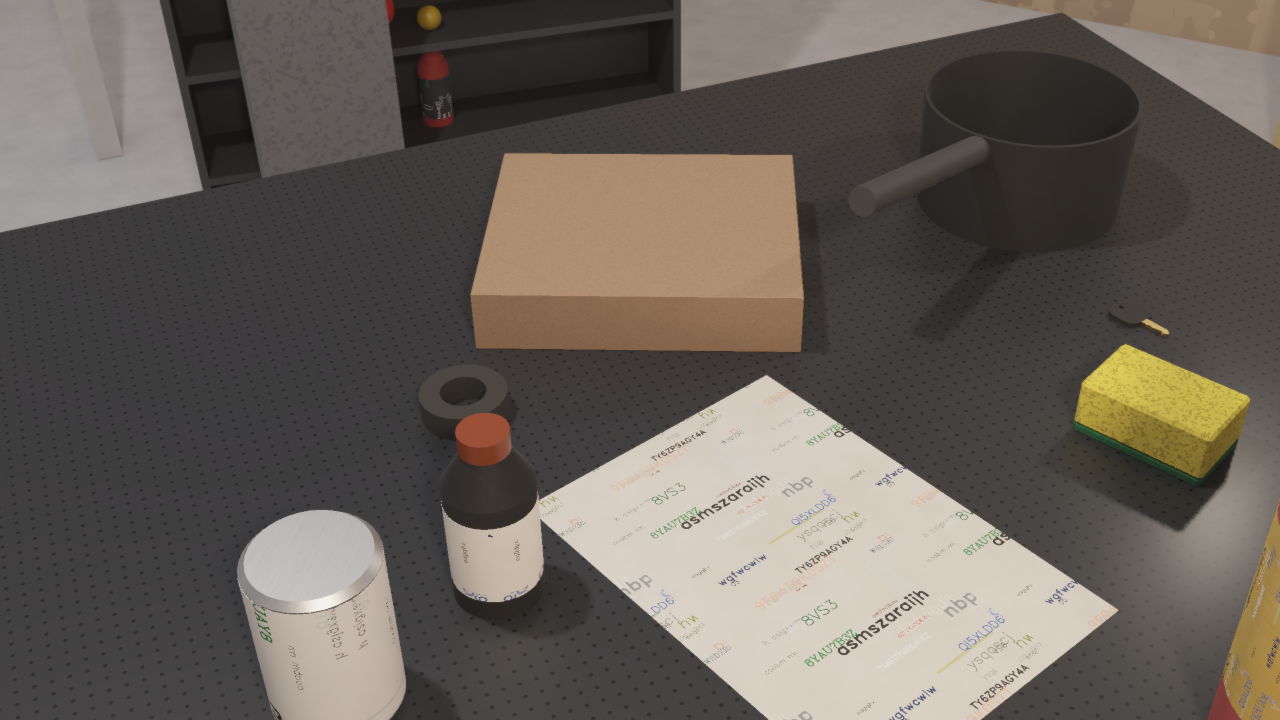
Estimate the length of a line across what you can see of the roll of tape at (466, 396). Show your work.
Real size ~ 6.3 cm
Opposite edges: (421, 416), (505, 381)
Size in pixels = sqrt((505 - 421)**2 + (416 - 381)**2) = 91 px
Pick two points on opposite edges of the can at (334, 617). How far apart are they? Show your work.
Real size ~ 7.2 cm
Opposite edges: (251, 632), (393, 607)
Size in pixels = sqrt((393 - 251)**2 + (632 - 607)**2) = 144 px
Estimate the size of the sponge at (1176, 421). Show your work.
Real size ~ 10.3 cm
Opposite edges: (1083, 382), (1234, 446)
Size in pixels = sqrt((1234 - 1083)**2 + (446 - 382)**2) = 164 px
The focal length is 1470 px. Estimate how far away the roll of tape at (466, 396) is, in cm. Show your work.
Depth = focal length * real size / size in pixels = 1470 * 6.3 / 91 = 101.8 cm
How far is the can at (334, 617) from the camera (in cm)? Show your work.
Depth = focal length * real size / size in pixels = 1470 * 7.2 / 144 = 73.5 cm
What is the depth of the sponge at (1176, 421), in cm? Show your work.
Depth = focal length * real size / size in pixels = 1470 * 10.3 / 164 = 92.3 cm
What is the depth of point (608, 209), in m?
1.130
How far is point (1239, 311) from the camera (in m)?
1.091
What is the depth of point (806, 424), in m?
0.995
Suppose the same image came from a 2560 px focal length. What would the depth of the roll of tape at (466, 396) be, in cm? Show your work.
Depth = focal length * real size / size in pixels = 2560 * 6.3 / 91 = 177.2 cm
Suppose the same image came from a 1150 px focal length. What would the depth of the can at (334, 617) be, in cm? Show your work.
Depth = focal length * real size / size in pixels = 1150 * 7.2 / 144 = 57.5 cm
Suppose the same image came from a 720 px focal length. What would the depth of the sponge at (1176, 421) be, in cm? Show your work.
Depth = focal length * real size / size in pixels = 720 * 10.3 / 164 = 45.2 cm
